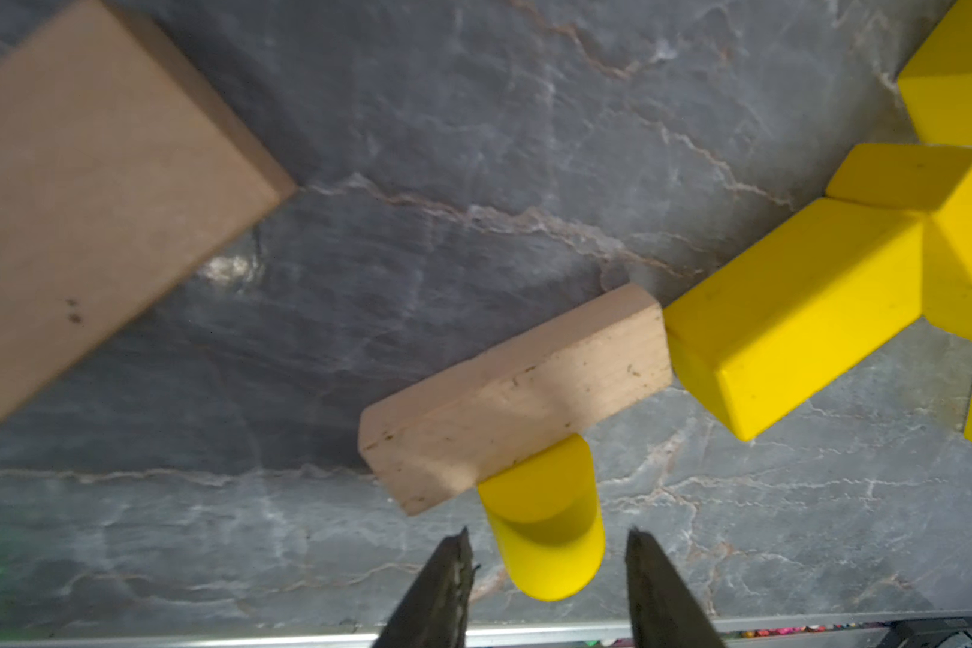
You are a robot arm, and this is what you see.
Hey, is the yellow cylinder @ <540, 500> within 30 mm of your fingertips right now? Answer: yes
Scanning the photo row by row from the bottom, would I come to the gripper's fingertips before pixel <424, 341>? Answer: yes
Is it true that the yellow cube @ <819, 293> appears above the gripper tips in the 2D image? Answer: yes
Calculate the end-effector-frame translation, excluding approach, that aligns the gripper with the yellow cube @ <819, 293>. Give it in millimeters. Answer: right by 65 mm, up by 53 mm
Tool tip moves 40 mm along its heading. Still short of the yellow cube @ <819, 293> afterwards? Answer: no
